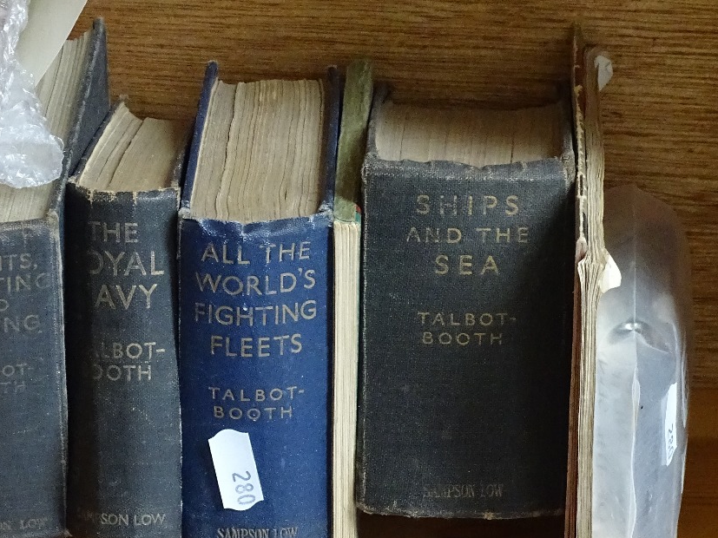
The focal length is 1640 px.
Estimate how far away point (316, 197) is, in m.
0.697
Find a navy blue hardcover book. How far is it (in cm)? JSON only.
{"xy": [259, 326], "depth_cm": 68.7}
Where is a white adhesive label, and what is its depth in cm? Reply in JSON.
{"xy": [671, 423], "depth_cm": 72.3}
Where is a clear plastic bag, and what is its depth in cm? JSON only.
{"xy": [641, 418], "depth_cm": 69.5}
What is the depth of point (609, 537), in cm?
69.8
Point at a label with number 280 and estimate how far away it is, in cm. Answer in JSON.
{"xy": [235, 469], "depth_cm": 71.1}
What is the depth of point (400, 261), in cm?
69.8
